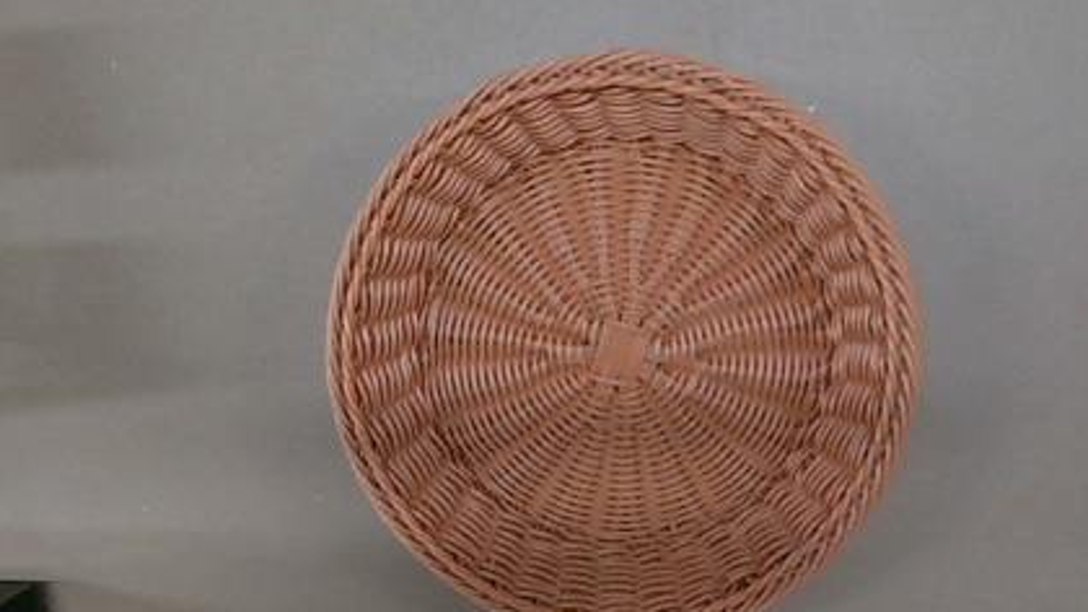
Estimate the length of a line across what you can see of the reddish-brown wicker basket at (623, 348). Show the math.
Physical size ≈ 28.8 cm
Edges: (330, 344), (918, 344)
Size in pixels = 918 − 330 = 588 px
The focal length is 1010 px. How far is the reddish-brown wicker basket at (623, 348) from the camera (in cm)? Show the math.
Distance = focal length × physical size ÷ size in pixels = 1010 × 28.8 ÷ 588 = 49.5 cm
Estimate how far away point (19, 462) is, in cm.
57.6
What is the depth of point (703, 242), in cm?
52.3
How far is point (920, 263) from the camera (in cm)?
53.7
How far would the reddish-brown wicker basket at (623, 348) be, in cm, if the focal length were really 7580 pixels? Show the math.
Distance = focal length × physical size ÷ size in pixels = 7580 × 28.8 ÷ 588 = 371.3 cm
